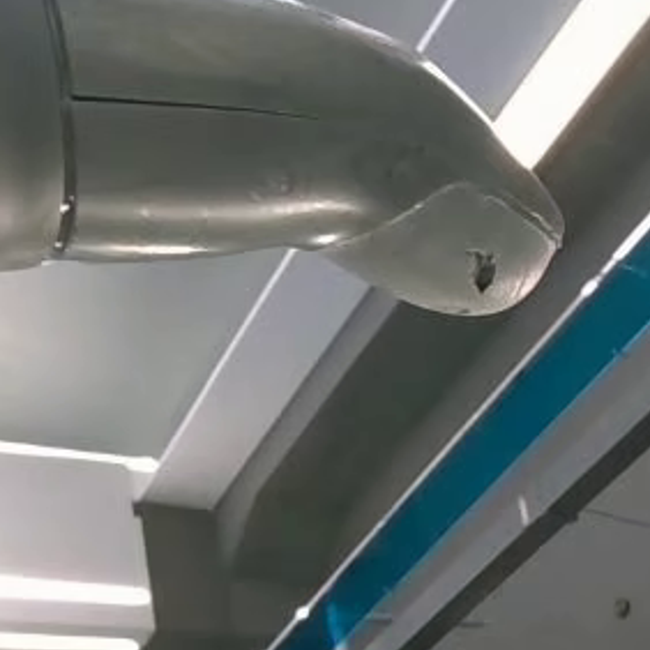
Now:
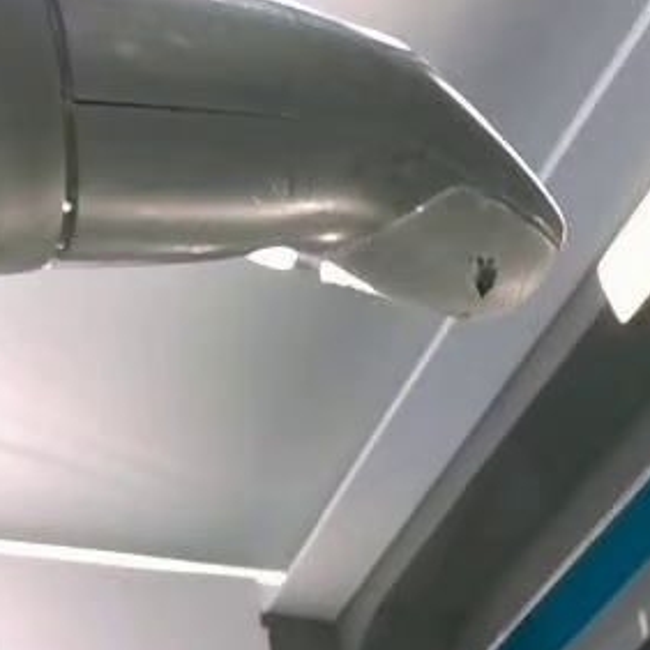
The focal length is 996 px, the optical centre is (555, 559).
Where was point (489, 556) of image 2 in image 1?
[372, 444]
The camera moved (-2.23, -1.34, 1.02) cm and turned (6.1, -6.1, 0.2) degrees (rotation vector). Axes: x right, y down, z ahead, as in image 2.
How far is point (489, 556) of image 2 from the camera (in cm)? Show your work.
In image 1: (372, 444)
Lens distortion: small
Without the rotation = (372, 444) rotated by (-6.1, 6.1, -0.2) degrees = (481, 552)
Disparity in x = 481 - 489 = -8 px, too small to triangulate
Estimated depth ≈ 238.0 cm
